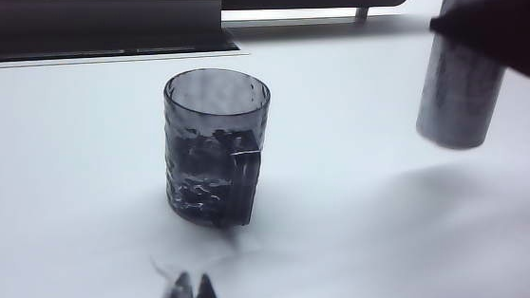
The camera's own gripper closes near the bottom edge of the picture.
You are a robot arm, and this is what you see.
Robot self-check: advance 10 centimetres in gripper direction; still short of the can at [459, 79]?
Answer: yes
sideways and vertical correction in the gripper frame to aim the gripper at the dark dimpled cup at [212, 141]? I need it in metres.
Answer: 0.007 metres to the left and 0.074 metres down
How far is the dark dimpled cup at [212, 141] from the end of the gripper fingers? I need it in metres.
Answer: 0.194 metres
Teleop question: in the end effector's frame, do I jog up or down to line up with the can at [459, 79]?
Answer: down
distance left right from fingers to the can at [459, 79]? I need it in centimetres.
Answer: 18.4 centimetres to the right
